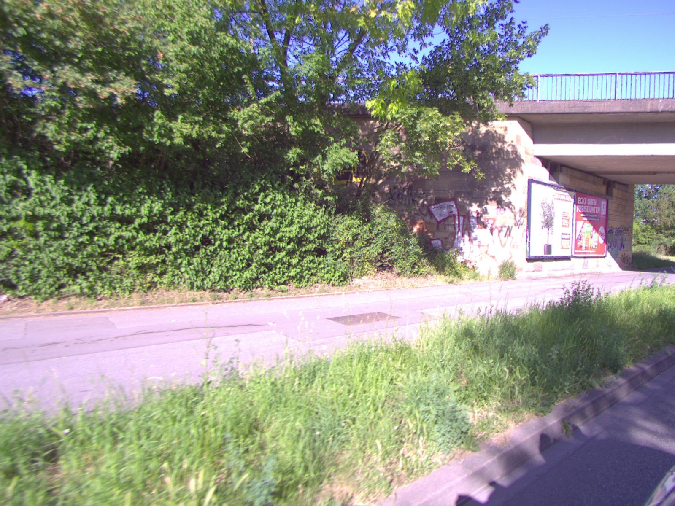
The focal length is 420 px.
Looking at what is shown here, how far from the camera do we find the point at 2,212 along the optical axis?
6.71 metres

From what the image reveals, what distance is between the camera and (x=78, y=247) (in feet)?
24.1

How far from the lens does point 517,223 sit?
1413 centimetres

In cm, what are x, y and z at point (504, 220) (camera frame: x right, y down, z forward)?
(578, -108, 1419)

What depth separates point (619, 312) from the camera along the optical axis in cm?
676

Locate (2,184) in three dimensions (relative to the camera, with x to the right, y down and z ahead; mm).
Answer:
(-5134, -1021, 6698)

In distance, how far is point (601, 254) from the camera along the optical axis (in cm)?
1872

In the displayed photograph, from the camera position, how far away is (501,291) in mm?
11101

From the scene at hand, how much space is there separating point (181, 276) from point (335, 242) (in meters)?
3.68

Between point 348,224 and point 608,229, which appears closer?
point 348,224

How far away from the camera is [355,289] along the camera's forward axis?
10078 millimetres

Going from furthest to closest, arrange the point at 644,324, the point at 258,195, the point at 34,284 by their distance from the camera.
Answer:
1. the point at 258,195
2. the point at 34,284
3. the point at 644,324

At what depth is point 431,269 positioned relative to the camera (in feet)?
42.1

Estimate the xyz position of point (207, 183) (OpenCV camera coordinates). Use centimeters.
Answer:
(-258, -133, 848)

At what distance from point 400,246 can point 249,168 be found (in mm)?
4504

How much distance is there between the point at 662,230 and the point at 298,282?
186 feet

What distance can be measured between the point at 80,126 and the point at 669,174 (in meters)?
22.6

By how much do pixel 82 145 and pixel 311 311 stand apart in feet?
15.1

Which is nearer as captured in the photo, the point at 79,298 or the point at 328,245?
the point at 79,298

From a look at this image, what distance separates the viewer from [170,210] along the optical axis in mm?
8039

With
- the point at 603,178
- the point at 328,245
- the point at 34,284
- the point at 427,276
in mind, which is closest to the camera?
the point at 34,284

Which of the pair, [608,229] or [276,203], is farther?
[608,229]

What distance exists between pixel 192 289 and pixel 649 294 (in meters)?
9.19
